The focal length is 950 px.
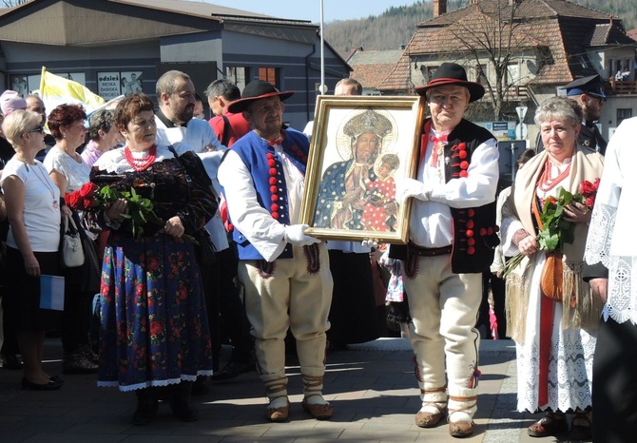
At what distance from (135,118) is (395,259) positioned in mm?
1803

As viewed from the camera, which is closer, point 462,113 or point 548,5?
point 462,113

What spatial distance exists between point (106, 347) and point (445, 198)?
229cm

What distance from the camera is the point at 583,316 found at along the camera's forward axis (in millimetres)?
5332

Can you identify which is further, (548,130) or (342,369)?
(342,369)

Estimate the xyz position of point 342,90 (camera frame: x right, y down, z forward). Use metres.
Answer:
(0.20, -1.10, 8.05)

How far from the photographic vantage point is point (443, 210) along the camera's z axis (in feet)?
17.9

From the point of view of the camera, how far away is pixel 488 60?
54812 millimetres

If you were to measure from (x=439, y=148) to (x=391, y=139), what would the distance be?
11.6 inches

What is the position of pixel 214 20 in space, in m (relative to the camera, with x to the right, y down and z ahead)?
(-3.30, -6.38, 30.28)

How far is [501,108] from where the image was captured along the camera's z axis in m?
52.1

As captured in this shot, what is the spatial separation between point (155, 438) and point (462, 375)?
6.07 ft

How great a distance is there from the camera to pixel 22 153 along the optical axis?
6773 mm

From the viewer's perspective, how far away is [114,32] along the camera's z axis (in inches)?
1244

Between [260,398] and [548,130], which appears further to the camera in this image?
[260,398]

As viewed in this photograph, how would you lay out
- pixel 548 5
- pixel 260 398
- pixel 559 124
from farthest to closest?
1. pixel 548 5
2. pixel 260 398
3. pixel 559 124

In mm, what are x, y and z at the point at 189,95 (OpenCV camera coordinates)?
(-928, -908, 6875)

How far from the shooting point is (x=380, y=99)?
5.69 metres

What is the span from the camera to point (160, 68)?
1911 cm

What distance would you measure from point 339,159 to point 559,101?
133cm

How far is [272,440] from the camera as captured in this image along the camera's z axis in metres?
5.57

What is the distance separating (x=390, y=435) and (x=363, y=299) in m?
2.49

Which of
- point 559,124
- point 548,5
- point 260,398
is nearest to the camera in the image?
point 559,124
